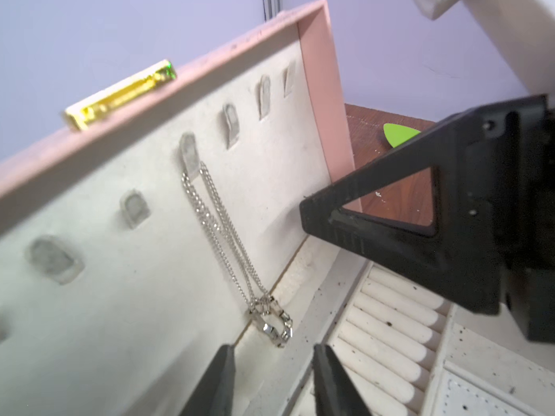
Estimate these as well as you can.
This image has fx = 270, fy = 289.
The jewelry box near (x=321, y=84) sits 16.6 cm from the camera.
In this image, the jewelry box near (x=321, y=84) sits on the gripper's right.
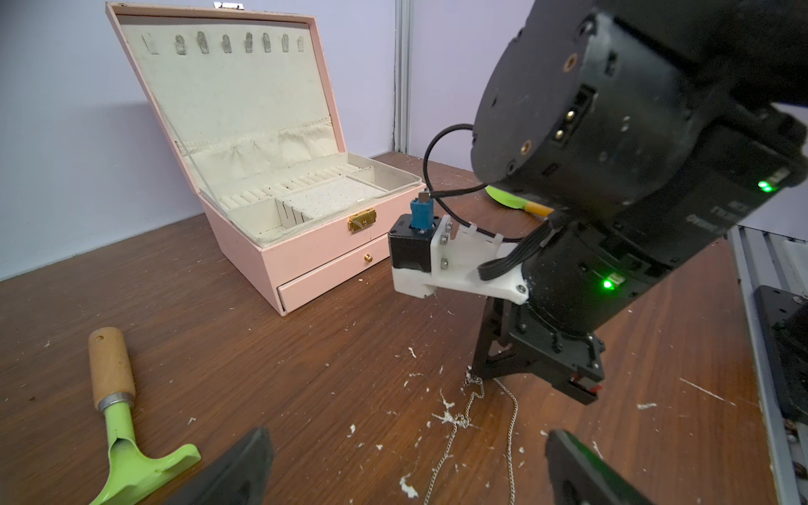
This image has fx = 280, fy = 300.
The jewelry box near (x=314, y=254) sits 31.6 cm from the camera.
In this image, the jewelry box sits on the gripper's left.
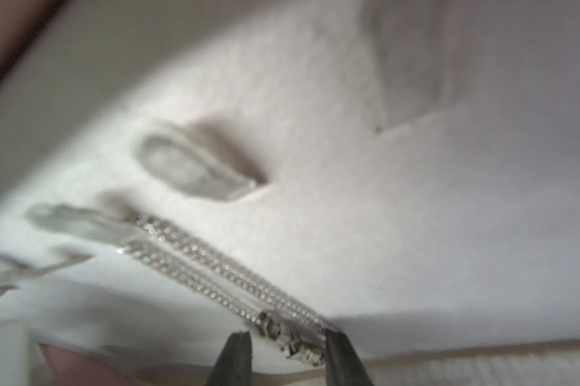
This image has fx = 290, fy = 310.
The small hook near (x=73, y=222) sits 6.9 cm from the camera.
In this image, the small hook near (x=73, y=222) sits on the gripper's left.
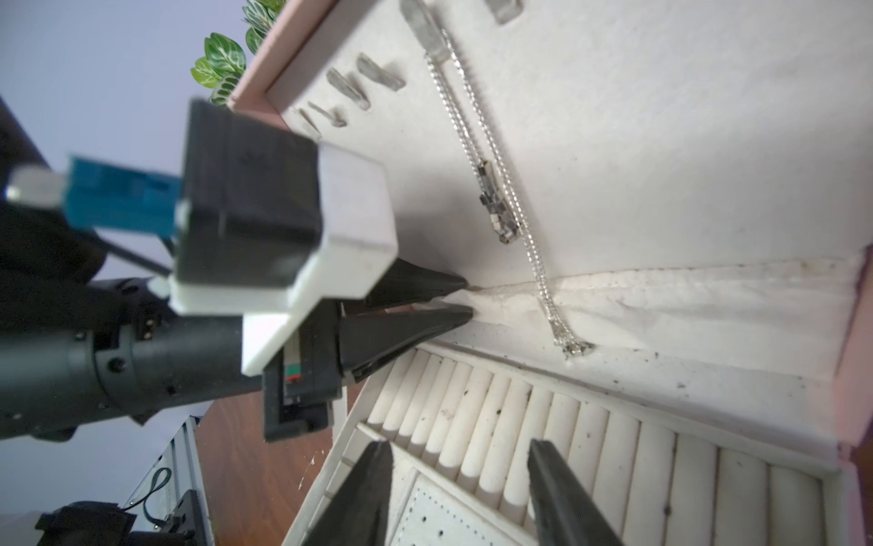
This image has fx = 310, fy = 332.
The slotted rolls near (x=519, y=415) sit 19.5 cm from the camera.
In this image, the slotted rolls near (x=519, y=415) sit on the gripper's right.
